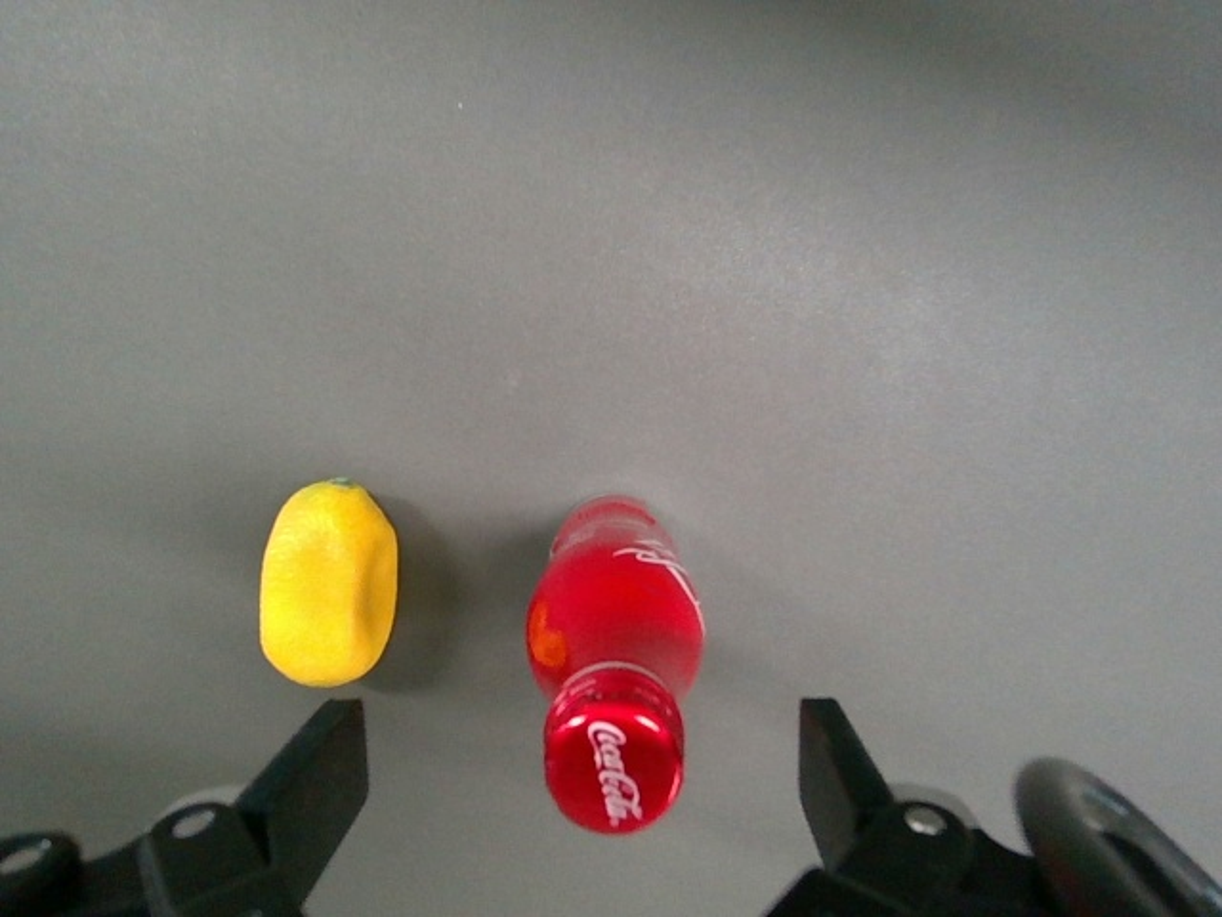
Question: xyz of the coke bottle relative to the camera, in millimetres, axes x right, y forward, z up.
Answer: (-1, 169, -37)

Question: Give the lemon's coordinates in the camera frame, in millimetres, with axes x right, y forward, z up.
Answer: (-103, 259, -45)

